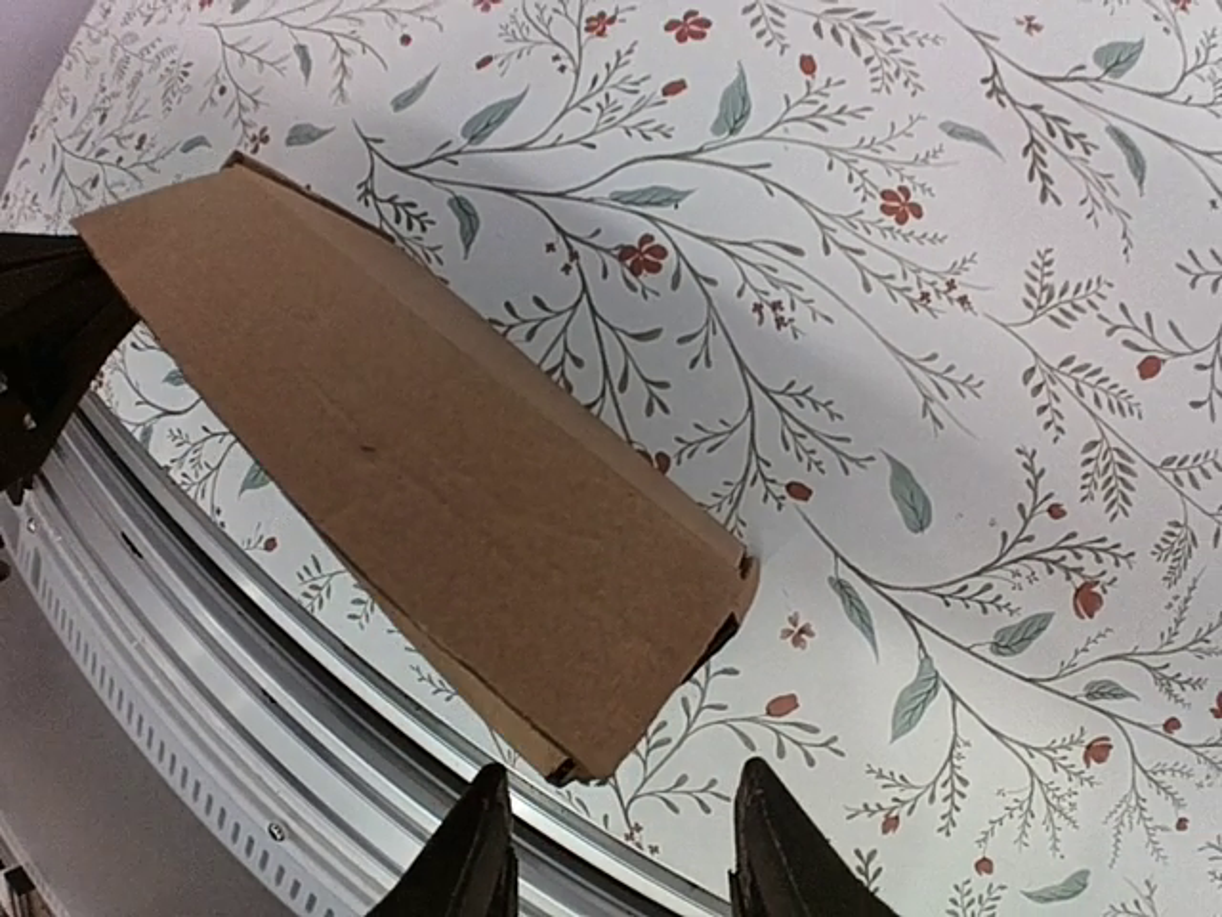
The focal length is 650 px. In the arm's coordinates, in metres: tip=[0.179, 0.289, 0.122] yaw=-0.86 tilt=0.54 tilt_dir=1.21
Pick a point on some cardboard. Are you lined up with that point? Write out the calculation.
Cardboard: at (548, 572)
Spot straight below the gripper: (716, 628)
Offset right in the image ≈ -0.009 m
Offset up in the image ≈ 0.035 m
Image right, in the arm's axes = (cos(yaw), sin(yaw)) = (cos(-0.86), sin(-0.86)) = (0.652, -0.758)
Image up, in the arm's axes = (-sin(yaw), cos(yaw)) = (0.758, 0.652)
Move = offset right × image right + offset up × image up = -0.009 × (0.652, -0.758) + 0.035 × (0.758, 0.652) = (0.021, 0.030) m
Target = tip + move = (0.179, 0.289) + (0.021, 0.030) = (0.200, 0.319) m
Length of the move = √(0.021² + 0.030²) = 0.037 m
Lined up (within 0.02 m)? 0.037 ≥ 0.02, so no
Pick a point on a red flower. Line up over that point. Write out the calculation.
Red flower: at (898, 205)
Spot straight below the gripper: (716, 628)
Offset right in the image ≈ 0.066 m
Offset up in the image ≈ 0.135 m
Image right, in the arm's axes = (cos(yaw), sin(yaw)) = (cos(-0.86), sin(-0.86)) = (0.652, -0.758)
Image up, in the arm's axes = (-sin(yaw), cos(yaw)) = (0.758, 0.652)
Move = offset right × image right + offset up × image up = 0.066 × (0.652, -0.758) + 0.135 × (0.758, 0.652) = (0.145, 0.038) m
Target = tip + move = (0.179, 0.289) + (0.145, 0.038) = (0.324, 0.327) m
Length of the move = √(0.145² + 0.038²) = 0.150 m
Lined up already (within 0.02 m)? 0.150 ≥ 0.02, so no
